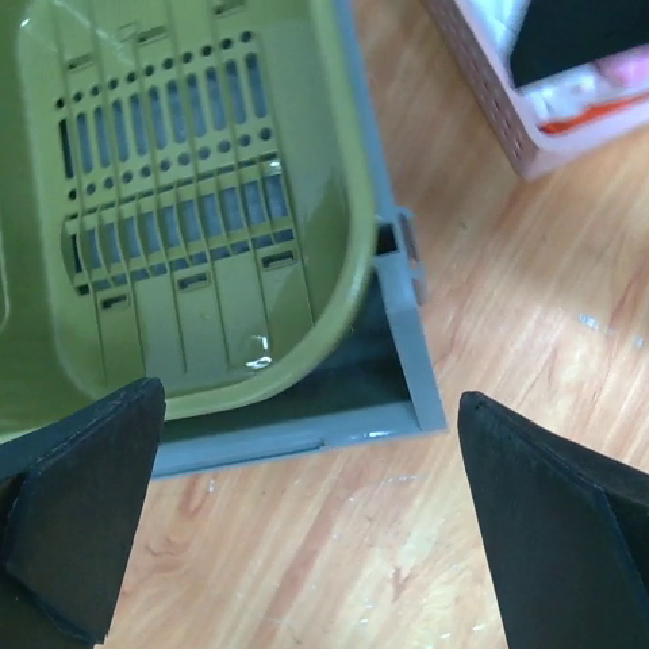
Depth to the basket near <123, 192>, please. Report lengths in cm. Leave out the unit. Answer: 39.0
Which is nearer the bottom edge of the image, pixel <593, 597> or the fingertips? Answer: pixel <593, 597>
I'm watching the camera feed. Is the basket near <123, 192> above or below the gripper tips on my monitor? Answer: above
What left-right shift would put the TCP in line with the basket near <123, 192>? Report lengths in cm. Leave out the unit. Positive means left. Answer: 14.4
